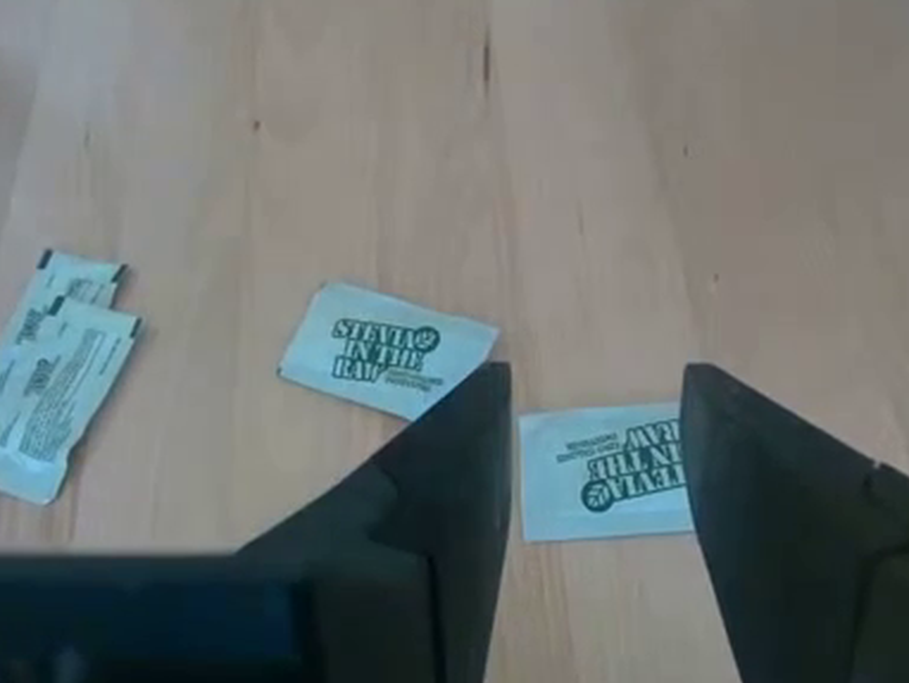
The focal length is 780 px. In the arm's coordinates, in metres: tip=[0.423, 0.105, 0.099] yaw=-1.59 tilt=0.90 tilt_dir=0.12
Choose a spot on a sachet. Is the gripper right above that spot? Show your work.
Sachet: pixel (607, 467)
Going straight down, the gripper lands at: (633, 559)
Error right in the image ~ -0.005 m
Error up in the image ~ 0.024 m
Image right, in the arm's axes = (cos(yaw), sin(yaw)) = (cos(-1.59), sin(-1.59)) = (-0.019, -1.000)
Image up, in the arm's axes = (-sin(yaw), cos(yaw)) = (1.000, -0.019)
Move = error right * image right + error up * image up = -0.005 * (-0.019, -1.000) + 0.024 * (1.000, -0.019) = (0.024, 0.005) m
New position = tip + move = (0.423, 0.105) + (0.024, 0.005) = (0.447, 0.110) m
Distance to move = sqrt(0.024**2 + 0.005**2) = 0.025 m
Lined up (within 0.02 m)? 0.025 >= 0.02, so no
